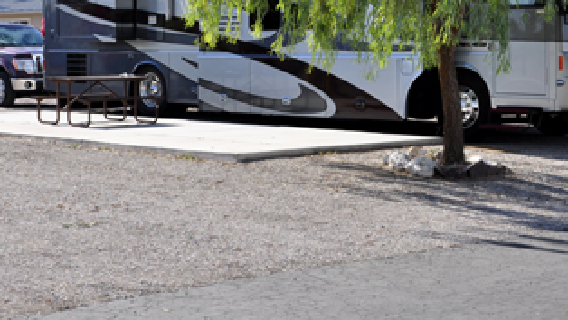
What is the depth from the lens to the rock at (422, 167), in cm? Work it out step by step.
Edge pixels: (405, 167), (435, 167)
True span across the view ≈ 33.4 cm
Span in the image = 435 - 405 = 30 px
Focal length ≈ 1000 px
Distance from the camera = focal length × true span / span in the image = 1000 × 33.4 / 30 = 1113.3 cm
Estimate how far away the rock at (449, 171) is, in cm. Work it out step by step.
Edge pixels: (435, 173), (467, 171)
True span across the view ≈ 35.1 cm
Span in the image = √((467 - 435)² + (173 - 171)²) = 32 px
Distance from the camera = focal length × true span / span in the image = 1000 × 35.1 / 32 = 1096.9 cm
